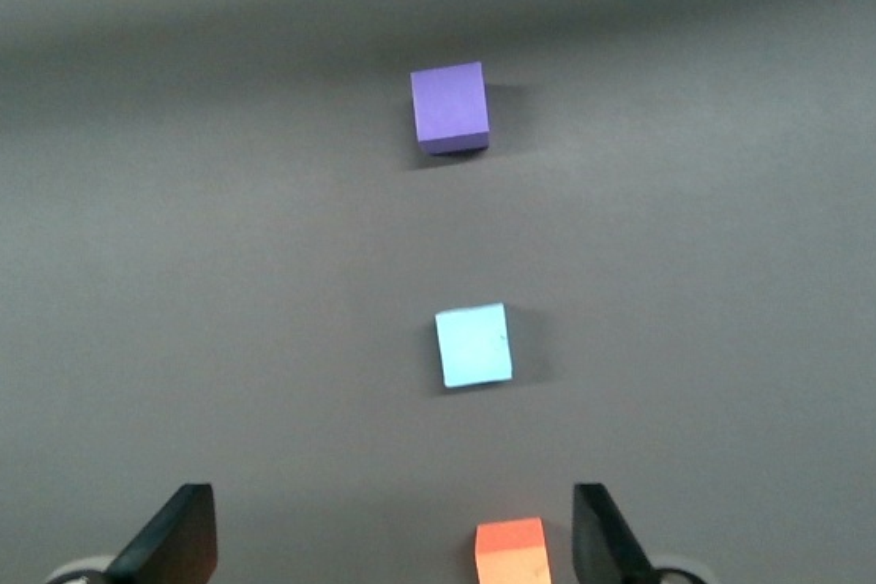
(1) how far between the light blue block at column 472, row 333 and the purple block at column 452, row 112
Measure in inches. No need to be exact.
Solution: About 7 inches apart.
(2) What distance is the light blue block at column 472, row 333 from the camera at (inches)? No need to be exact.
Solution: Somewhere near 21 inches.
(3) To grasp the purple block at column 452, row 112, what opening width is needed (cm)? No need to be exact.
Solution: I'd put it at 6 centimeters.
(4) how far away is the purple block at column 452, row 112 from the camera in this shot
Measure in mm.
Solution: That's 519 millimeters.
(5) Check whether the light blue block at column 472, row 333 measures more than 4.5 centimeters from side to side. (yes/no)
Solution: yes
